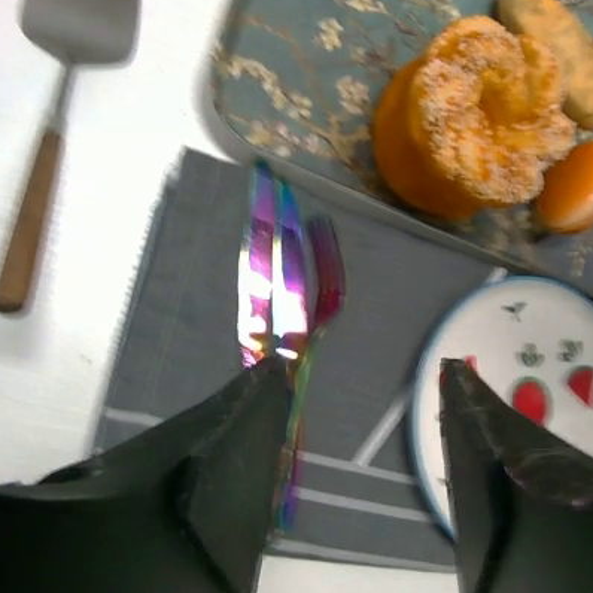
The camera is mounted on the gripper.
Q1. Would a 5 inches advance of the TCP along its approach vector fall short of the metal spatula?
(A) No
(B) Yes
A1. B

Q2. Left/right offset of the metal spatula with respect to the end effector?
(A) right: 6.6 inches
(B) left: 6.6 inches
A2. B

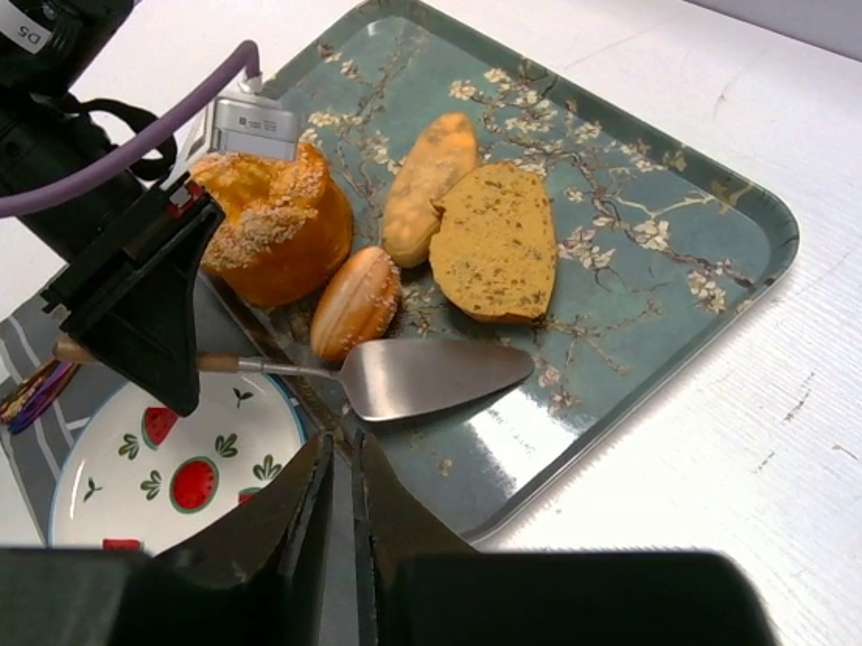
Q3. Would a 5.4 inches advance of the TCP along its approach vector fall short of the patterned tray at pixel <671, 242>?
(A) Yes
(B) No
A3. A

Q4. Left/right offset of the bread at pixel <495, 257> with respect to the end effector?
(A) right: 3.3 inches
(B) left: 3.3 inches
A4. A

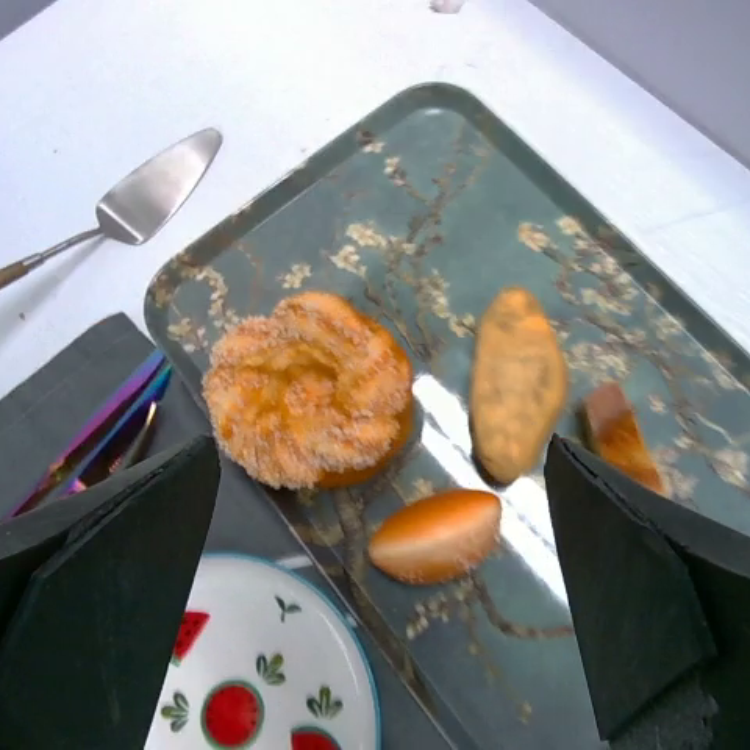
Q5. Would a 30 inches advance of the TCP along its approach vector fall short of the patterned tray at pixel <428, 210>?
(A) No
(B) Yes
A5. A

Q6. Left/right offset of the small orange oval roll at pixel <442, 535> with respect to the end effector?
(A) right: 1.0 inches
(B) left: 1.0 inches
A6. A

